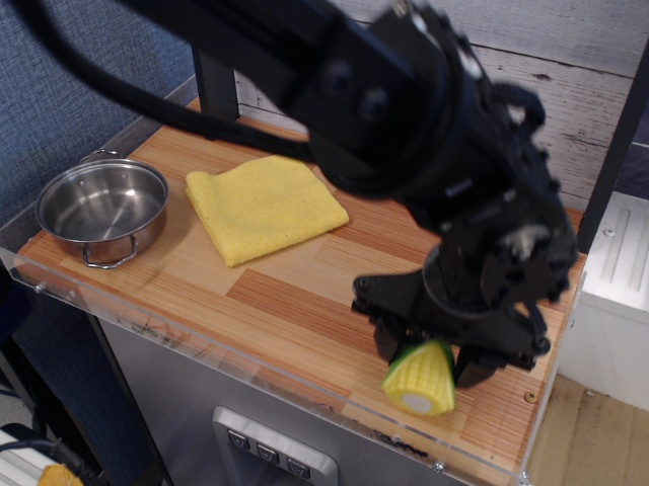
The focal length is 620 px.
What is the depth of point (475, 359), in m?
0.320
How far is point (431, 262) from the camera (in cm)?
27.6
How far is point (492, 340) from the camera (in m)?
0.306
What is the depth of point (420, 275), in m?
0.323
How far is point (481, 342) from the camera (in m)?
0.306
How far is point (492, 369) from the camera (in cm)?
31.9
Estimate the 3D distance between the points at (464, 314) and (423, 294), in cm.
5.5
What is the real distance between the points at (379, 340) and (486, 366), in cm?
5.8
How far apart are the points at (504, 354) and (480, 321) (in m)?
0.045
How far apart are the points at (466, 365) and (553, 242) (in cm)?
15.2
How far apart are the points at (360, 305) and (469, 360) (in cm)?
6.8
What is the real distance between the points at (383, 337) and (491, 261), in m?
0.130
